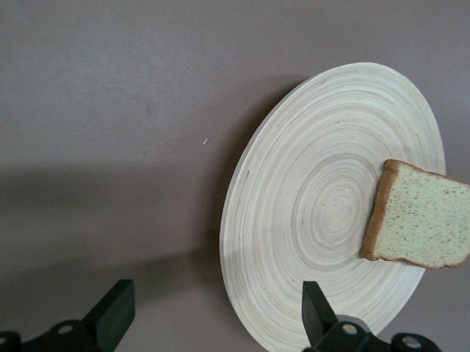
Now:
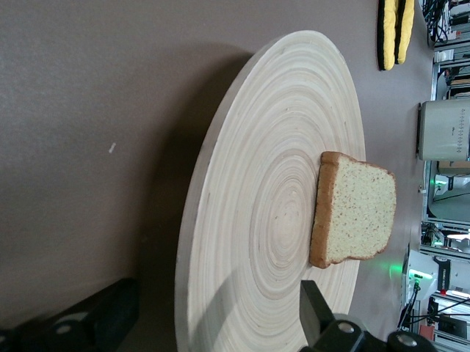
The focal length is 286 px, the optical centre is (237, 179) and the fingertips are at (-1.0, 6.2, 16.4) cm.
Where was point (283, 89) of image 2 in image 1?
[332, 107]
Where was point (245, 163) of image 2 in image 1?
[291, 158]
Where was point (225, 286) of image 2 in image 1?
[263, 237]
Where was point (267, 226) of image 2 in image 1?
[313, 210]
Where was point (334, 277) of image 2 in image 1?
[390, 275]
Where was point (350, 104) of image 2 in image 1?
[423, 118]
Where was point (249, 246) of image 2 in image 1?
[291, 218]
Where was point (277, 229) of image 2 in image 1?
[324, 215]
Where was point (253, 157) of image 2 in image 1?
[300, 155]
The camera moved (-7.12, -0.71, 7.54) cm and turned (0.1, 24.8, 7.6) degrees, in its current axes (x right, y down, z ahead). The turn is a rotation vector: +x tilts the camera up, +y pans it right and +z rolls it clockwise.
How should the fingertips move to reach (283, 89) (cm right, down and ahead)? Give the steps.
Match in image 1: (332, 107)
Lens distortion: small
Without the rotation = (332, 107) rotated by (-0.1, -24.8, -7.6) degrees = (195, 107)
Parallax in x = 195 - 283 = -88 px
Pixels from centre = 195 - 237 = -42 px
Depth = (focal length × move right - pixels from centre × move ahead) / parallax = (286 × (-7.12) - (-42) × 7.54) / (-88) = (-2036.32 - (-316.68)) / (-88) = -1719.64 / (-88) = 19.5 cm
Right of the camera = (x - centre x) × depth / focal length = (283 - 237) × 19.5 / 286 = 3.1 cm
Down from the camera = (y - centre y) × depth / focal length = (89 - 179) × 19.5 / 286 = -6.1 cm
From the fingertips = (right, down, depth) - fingertips = (3.1, -6.1, 19.5) - (-1.0, 6.2, 16.4) = (4.1, -12.3, 3.1) cm
Between the fingers? no
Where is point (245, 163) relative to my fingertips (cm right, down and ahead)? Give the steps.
Match in image 1: (291, 158)
Lens distortion: small
Without the rotation = (291, 158) rotated by (-0.1, -24.8, -7.6) degrees = (162, 160)
Parallax in x = 162 - 245 = -83 px
Pixels from centre = 162 - 237 = -75 px
Depth = (focal length × move right - pixels from centre × move ahead) / parallax = (286 × (-7.12) - (-75) × 7.54) / (-83) = (-2036.32 - (-565.5)) / (-83) = -1470.82 / (-83) = 17.7 cm
Right of the camera = (x - centre x) × depth / focal length = (245 - 237) × 17.7 / 286 = 0.5 cm
Down from the camera = (y - centre y) × depth / focal length = (163 - 179) × 17.7 / 286 = -1.0 cm
From the fingertips = (right, down, depth) - fingertips = (0.5, -1.0, 17.7) - (-1.0, 6.2, 16.4) = (1.5, -7.2, 1.3) cm
Between the fingers? no
